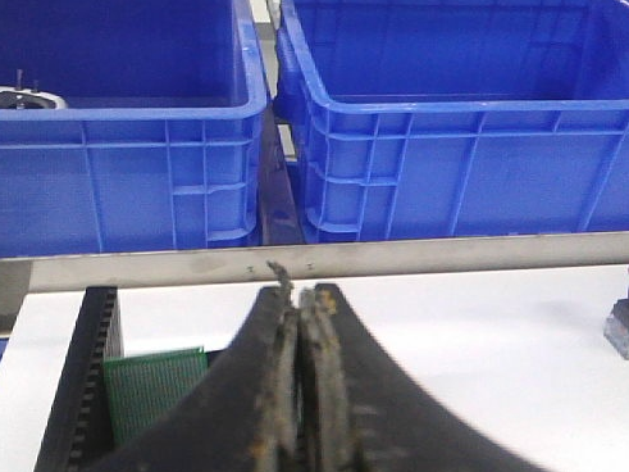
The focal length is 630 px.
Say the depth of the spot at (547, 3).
80.2 cm.

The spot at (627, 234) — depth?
64.9 cm.

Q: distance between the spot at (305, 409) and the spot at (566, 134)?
51.7 cm.

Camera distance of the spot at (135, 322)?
54.2 cm.

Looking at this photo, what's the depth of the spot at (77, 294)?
56.7 cm.

